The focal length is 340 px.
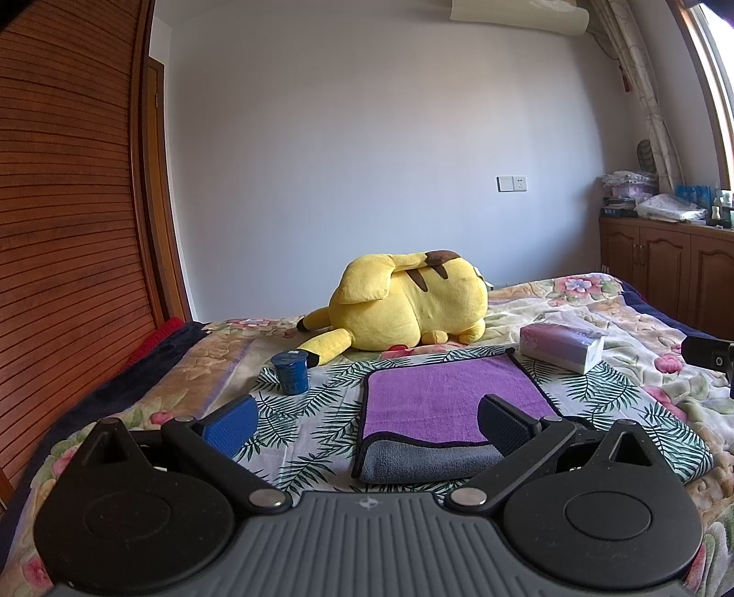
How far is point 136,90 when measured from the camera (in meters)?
0.659

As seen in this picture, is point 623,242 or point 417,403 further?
point 623,242

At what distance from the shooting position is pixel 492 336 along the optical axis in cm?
79.1

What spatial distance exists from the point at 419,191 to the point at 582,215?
980 mm

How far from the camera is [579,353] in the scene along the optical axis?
0.508 meters

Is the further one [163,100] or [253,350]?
[163,100]

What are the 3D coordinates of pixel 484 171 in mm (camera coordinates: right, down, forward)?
(602, -773, 1623)

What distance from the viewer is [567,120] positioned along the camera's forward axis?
58.78 inches

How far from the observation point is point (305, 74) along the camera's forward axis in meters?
1.487

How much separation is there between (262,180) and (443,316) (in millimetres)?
1376

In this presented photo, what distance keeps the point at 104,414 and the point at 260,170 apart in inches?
60.55

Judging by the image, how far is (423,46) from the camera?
55.94 inches

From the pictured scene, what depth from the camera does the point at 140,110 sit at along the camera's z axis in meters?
0.692

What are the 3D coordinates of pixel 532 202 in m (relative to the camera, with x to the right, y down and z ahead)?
(0.886, -0.633, 1.653)

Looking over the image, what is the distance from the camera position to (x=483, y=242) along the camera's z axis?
1.728 meters

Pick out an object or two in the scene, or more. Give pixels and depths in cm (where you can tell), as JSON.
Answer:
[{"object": "purple towel", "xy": [440, 394], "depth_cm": 52.3}, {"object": "small blue cup", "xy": [290, 372], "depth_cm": 57.2}, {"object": "tissue pack", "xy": [559, 346], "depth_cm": 54.4}, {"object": "leaf-print cloth", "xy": [320, 413], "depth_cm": 52.1}, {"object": "wooden wardrobe", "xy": [69, 229]}, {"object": "yellow plush toy", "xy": [408, 302], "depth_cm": 77.7}]

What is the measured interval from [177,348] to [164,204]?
127.6 cm

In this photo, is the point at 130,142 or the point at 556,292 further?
the point at 556,292
